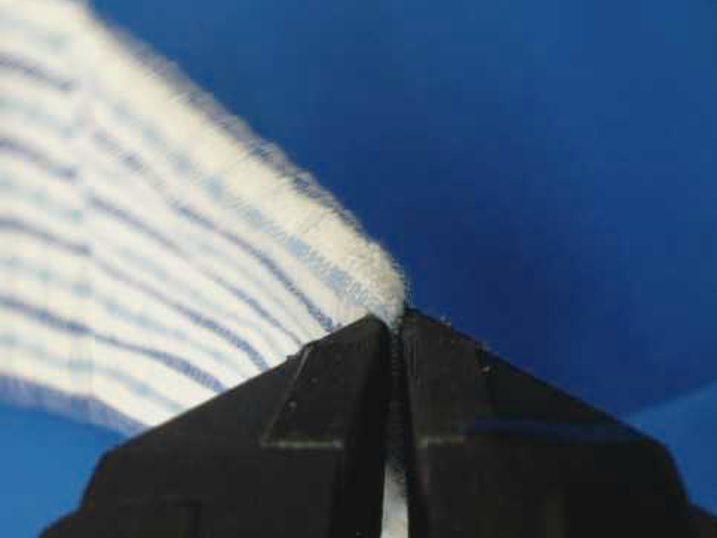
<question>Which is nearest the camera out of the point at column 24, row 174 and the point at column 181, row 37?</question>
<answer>The point at column 24, row 174</answer>
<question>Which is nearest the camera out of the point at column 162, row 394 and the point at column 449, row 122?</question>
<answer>The point at column 162, row 394</answer>
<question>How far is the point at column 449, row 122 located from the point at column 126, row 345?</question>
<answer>13.9 cm</answer>
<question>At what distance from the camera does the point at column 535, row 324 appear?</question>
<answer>32.0 cm</answer>
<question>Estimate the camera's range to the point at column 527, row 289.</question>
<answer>32.6 cm</answer>
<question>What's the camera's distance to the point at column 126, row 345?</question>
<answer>30.8 cm</answer>
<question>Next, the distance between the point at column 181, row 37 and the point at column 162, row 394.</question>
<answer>14.9 cm</answer>
